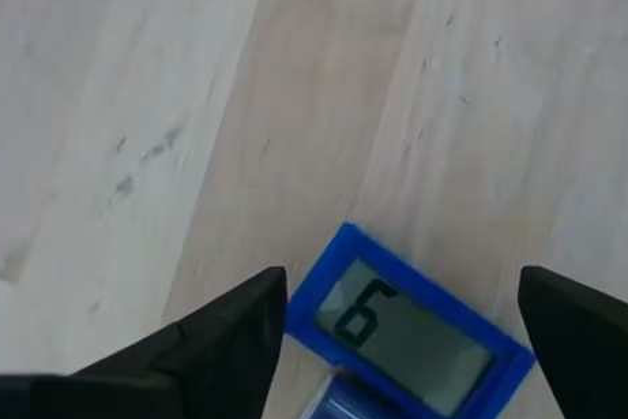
Prompt: Across and up/down, how far is the blue block at x=406, y=339 from where the TCP is pointing? Tell me briefly.
Response: Shift 0.1 in to the right and 0.8 in down.

